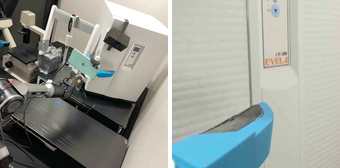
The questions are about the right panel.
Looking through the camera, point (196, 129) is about 7.5 in away.
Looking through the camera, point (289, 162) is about 11.3 in away.
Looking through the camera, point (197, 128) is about 7.5 in away.
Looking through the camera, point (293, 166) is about 11.6 in away.
